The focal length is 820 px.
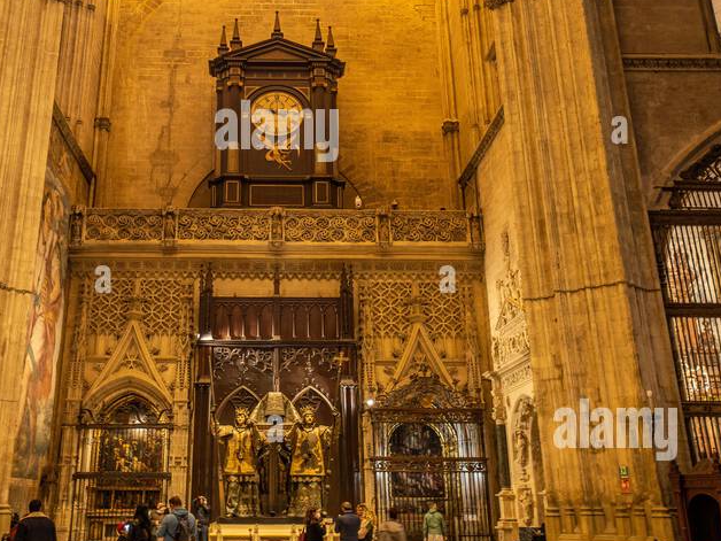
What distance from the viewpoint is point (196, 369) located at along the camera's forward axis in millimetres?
17559

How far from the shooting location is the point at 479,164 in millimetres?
19293

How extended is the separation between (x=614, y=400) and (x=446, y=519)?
6.34 m

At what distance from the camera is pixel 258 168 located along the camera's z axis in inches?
782

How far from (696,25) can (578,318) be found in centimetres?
625

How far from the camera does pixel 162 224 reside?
18.3 metres

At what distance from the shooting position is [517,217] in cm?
1383

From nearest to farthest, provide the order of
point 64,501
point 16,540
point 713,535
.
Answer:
point 16,540, point 713,535, point 64,501

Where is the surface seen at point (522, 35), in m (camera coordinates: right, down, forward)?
(2.73, -4.02, 13.93)

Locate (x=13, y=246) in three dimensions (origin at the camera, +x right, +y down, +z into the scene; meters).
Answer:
(-5.39, -0.37, 12.25)

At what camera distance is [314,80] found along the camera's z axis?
67.2 feet

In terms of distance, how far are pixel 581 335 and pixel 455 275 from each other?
653cm

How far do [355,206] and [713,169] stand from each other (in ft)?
28.7

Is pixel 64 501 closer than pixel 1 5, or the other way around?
pixel 1 5

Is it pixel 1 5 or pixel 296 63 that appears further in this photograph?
pixel 296 63

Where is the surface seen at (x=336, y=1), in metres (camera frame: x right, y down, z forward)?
(-0.70, -7.83, 23.22)

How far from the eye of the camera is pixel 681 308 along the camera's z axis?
44.0ft

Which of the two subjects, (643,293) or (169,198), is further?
(169,198)

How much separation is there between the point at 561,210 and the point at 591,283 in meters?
1.24

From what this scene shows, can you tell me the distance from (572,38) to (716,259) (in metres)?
4.25

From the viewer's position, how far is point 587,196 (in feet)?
42.3

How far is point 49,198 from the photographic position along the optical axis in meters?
15.7

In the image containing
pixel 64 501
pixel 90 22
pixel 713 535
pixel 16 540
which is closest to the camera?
pixel 16 540
